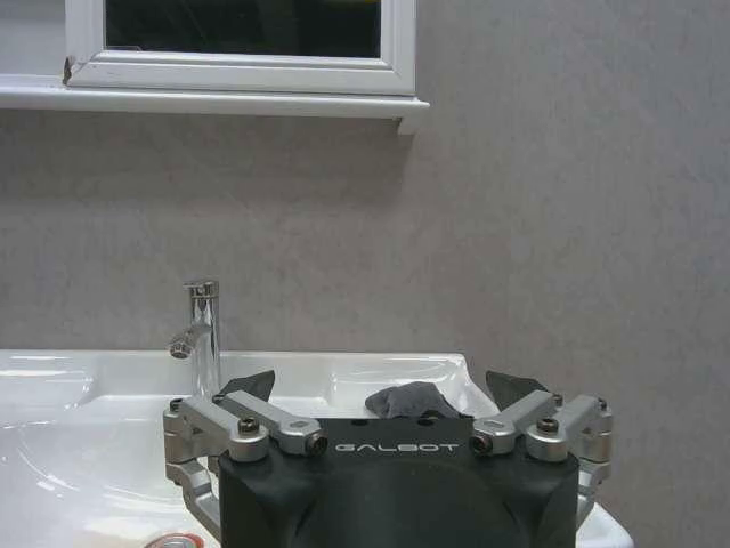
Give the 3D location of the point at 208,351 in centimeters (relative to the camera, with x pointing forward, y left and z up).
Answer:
(56.3, 22.3, -13.2)

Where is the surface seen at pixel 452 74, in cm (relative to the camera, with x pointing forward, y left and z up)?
(64.9, -14.6, 30.5)

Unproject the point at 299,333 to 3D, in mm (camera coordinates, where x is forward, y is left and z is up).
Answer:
(644, 105, -122)

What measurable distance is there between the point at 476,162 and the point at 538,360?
0.351m

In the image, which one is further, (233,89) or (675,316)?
(675,316)

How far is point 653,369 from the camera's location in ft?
2.214

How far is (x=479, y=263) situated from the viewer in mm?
660

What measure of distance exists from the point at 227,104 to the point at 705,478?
38.88 inches

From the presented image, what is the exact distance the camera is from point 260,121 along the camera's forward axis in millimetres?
635

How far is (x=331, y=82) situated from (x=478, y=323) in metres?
0.441

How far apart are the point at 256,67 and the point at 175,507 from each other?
1.926ft

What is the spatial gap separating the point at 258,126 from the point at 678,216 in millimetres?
724

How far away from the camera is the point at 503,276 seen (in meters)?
0.662

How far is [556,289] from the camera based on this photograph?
26.24 inches

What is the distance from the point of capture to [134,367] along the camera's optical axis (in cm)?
60.8

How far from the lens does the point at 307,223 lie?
2.108 ft

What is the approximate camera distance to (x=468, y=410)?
0.526 metres

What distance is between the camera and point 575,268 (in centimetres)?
66.7

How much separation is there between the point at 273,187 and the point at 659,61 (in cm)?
68.3
